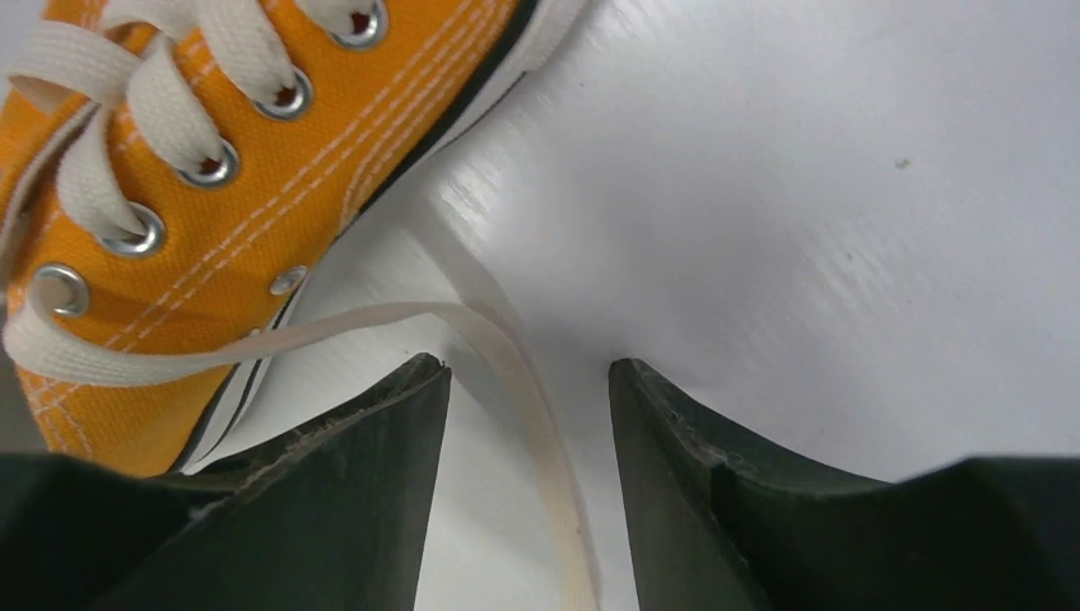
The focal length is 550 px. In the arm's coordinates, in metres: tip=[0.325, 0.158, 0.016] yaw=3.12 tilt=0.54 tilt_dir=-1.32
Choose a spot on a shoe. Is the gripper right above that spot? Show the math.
Shoe: pixel (215, 121)
Going straight down, the gripper lands at: (528, 366)
Offset right in the picture ~ -0.039 m
Offset up in the picture ~ 0.065 m
Picture right, in the arm's axes = (cos(yaw), sin(yaw)) = (cos(3.12), sin(3.12)) = (-1.000, 0.022)
Picture up, in the arm's axes = (-sin(yaw), cos(yaw)) = (-0.022, -1.000)
Move = offset right * picture right + offset up * picture up = -0.039 * (-1.000, 0.022) + 0.065 * (-0.022, -1.000) = (0.038, -0.066) m
New position = tip + move = (0.325, 0.158) + (0.038, -0.066) = (0.363, 0.092) m
Distance to move = sqrt(0.038**2 + (-0.066)**2) = 0.076 m
Lined up (within 0.02 m)? 0.076 >= 0.02, so no
